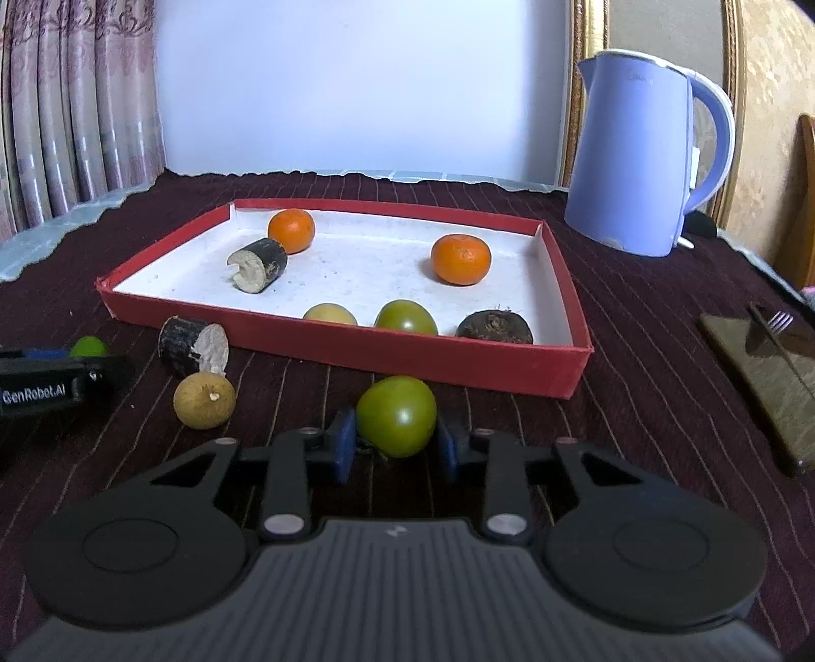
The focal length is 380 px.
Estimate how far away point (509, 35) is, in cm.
63.0
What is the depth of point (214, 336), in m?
0.188
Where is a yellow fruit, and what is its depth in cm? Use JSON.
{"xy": [330, 313], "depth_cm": 20.2}
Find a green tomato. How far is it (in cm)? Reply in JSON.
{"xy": [396, 415], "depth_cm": 12.7}
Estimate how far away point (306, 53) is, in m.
0.764
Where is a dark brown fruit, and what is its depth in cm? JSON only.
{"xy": [494, 326], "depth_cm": 19.6}
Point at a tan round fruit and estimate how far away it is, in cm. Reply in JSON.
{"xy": [205, 400], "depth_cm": 15.4}
